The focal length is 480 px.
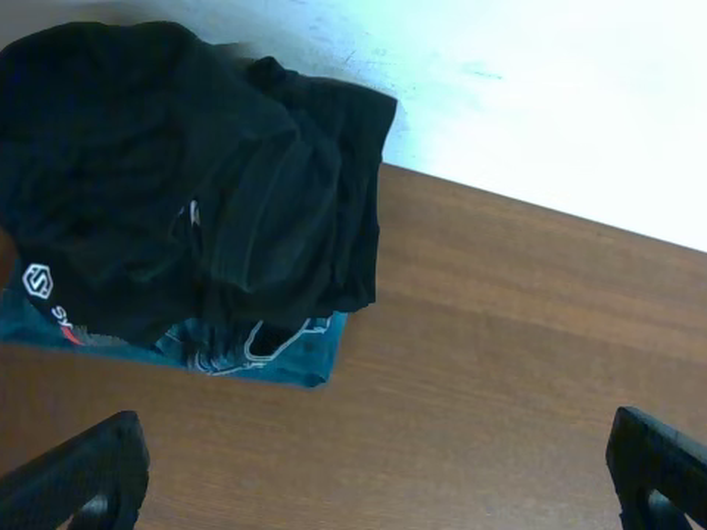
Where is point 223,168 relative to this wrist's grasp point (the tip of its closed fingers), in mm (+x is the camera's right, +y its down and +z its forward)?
(-84, -93, 204)

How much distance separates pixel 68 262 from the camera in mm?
317

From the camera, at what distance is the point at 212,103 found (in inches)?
11.62

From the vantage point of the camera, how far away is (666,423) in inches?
20.07

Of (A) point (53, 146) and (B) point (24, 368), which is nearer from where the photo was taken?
(A) point (53, 146)

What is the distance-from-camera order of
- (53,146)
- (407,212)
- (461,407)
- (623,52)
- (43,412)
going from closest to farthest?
(53,146)
(623,52)
(43,412)
(461,407)
(407,212)

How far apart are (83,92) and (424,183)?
354 millimetres

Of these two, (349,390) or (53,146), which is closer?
(53,146)

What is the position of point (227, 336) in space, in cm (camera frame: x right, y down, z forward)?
(-9.3, 5.3, 36.1)

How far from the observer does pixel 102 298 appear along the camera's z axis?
326 millimetres

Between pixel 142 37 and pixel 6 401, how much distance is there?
0.318 metres

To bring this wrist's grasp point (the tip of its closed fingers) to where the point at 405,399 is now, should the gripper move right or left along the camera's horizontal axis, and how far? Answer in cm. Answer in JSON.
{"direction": "right", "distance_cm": 4.7}

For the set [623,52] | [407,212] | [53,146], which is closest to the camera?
[53,146]

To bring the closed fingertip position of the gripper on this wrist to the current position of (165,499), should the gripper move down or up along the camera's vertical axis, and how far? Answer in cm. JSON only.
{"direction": "down", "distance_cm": 16.4}

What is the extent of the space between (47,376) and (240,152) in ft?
0.931

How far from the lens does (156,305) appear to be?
0.330m

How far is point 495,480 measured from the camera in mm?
460

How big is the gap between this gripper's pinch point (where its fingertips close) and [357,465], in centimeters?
38.1

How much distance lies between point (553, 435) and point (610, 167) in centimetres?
28.4

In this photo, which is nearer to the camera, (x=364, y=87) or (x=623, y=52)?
(x=623, y=52)

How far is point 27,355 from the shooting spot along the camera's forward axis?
1.402ft

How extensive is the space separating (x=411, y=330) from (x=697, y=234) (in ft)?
1.262

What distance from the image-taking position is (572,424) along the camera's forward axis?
491 mm

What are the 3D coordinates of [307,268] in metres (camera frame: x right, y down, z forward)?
(-0.032, 0.003, 0.341)

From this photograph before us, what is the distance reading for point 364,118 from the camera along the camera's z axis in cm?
41.7

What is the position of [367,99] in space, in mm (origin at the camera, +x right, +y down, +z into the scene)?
(13, -147, 424)

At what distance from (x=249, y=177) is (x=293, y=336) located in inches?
5.40
